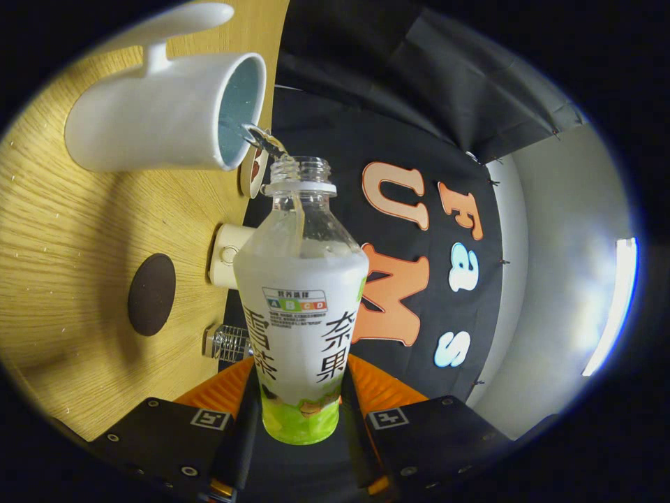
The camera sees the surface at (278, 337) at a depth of eight centimetres.
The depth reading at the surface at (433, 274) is seventy-four centimetres.
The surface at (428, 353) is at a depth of seventy-two centimetres.
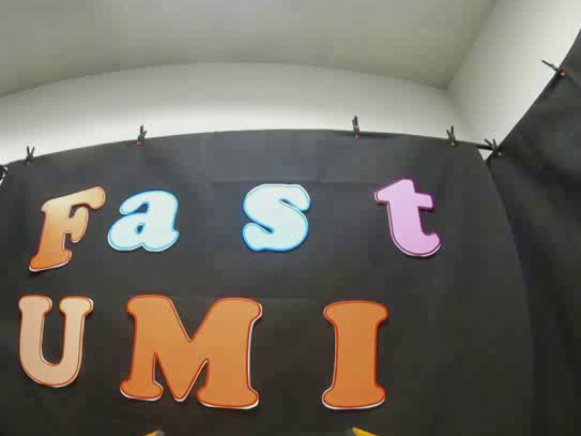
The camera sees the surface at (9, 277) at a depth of eighty-one centimetres.
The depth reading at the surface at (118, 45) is one hundred eighty-nine centimetres.
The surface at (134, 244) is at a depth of eighty-eight centimetres.
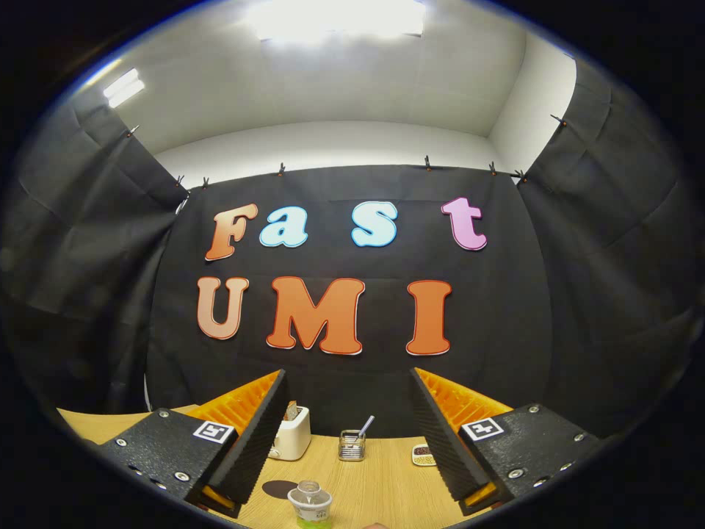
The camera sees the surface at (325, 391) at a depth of seventy centimetres.
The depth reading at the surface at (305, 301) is eighty-two centimetres.
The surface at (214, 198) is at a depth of one hundred nine centimetres.
